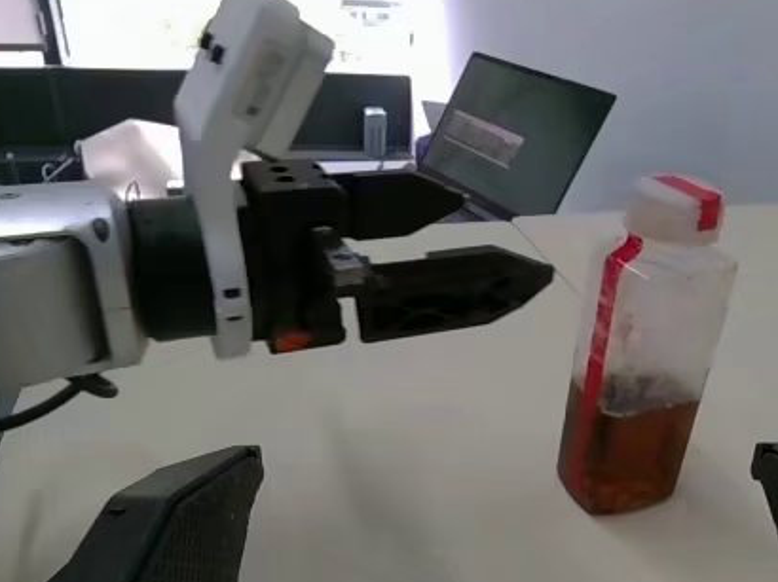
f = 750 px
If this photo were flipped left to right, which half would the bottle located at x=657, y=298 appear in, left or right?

Left

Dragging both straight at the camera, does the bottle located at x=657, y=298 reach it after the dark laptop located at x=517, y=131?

No

